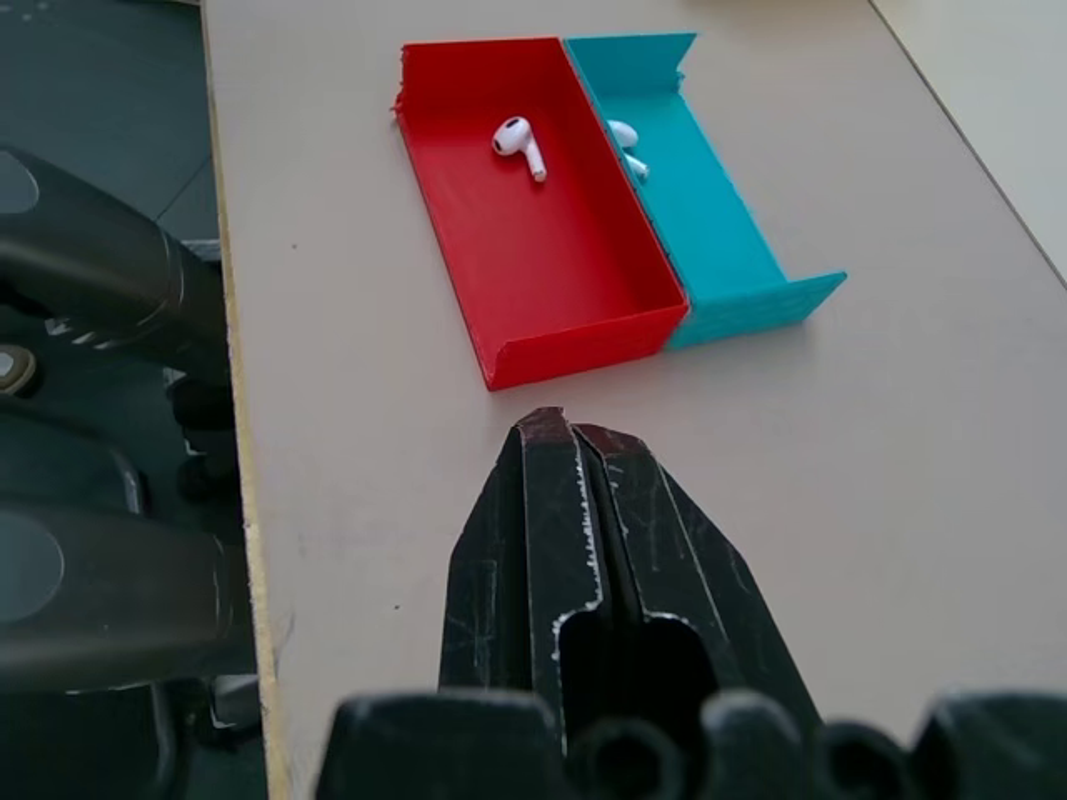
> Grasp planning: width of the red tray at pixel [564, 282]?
roughly 3.2 inches
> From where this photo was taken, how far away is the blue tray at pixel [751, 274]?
roughly 11.4 inches
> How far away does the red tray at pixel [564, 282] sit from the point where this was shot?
roughly 10.5 inches
